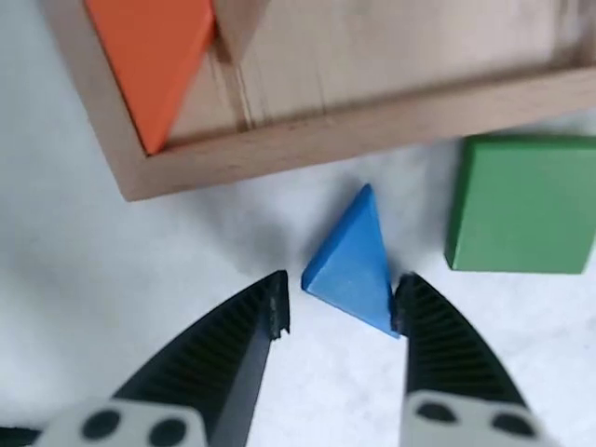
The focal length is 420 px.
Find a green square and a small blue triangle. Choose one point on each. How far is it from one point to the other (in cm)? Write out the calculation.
Green square: pixel (521, 204), depth ≈ 10.8 cm
Small blue triangle: pixel (349, 265), depth ≈ 11.7 cm
Offset in the image plane ≈ 4.5 cm
Depth offset = 11.7 - 10.8 = 0.9 cm
Straight-line distance = √(offset in the image plane² + depth offset²) = √(4.5² + 0.9²) = 4.6 cm
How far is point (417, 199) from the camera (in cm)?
11.9
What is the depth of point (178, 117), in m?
0.107
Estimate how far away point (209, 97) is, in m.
0.105
